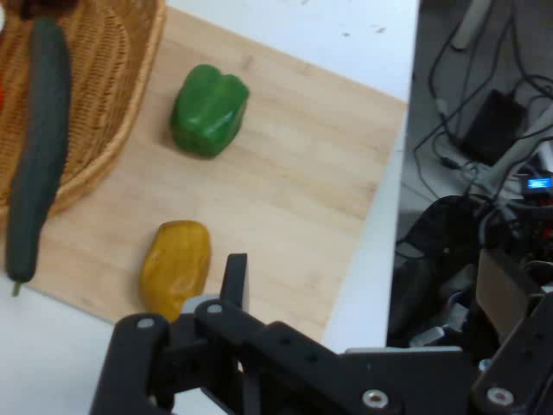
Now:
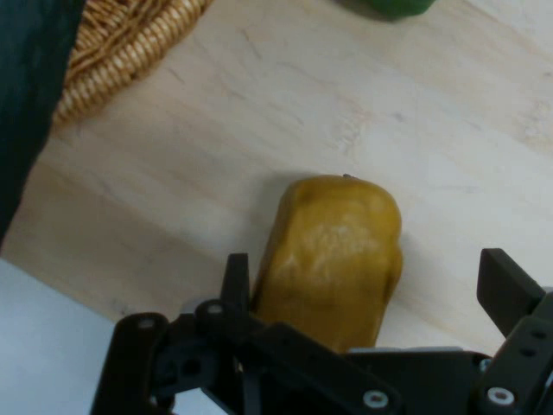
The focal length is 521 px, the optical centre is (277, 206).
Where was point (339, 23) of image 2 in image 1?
[184, 162]
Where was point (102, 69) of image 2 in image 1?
[73, 178]
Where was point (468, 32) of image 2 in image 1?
[246, 161]
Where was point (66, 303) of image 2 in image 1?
[52, 300]
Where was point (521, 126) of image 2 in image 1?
[274, 199]
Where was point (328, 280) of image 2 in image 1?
[174, 258]
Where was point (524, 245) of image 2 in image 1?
[281, 251]
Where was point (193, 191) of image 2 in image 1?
[116, 242]
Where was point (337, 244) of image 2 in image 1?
[177, 243]
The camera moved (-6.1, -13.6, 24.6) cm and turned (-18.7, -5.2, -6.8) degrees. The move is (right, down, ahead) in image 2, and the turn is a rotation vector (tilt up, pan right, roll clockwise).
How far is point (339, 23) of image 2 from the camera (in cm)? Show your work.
Match in image 1: (184, 162)
Lens distortion: small
Without the rotation = (184, 162) rotated by (18.7, 5.2, 6.8) degrees = (243, -28)
Shift in x = 243 - 339 = -96 px
Pixels from centre = 243 - 277 = -34 px
Depth = (focal length * move right - pixels from centre * move ahead) / shift = (521 * (-6.1) - (-34) * 24.6) / (-96) = (-3178.1 - (-836.4)) / (-96) = -2341.7 / (-96) = 24.4 cm
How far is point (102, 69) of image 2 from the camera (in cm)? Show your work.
Match in image 1: (73, 178)
Lens distortion: small
Without the rotation = (73, 178) rotated by (18.7, 5.2, 6.8) degrees = (127, -21)
Shift in y = -21 - 69 = -90 px
Pixels from centre = -21 - 206 = -227 px
Depth = (focal length * move down - pixels from centre * move ahead) / shift = (521 * (-13.6) - (-227) * 24.6) / (-90) = (-7085.6 - (-5584.2)) / (-90) = -1501.4 / (-90) = 16.7 cm
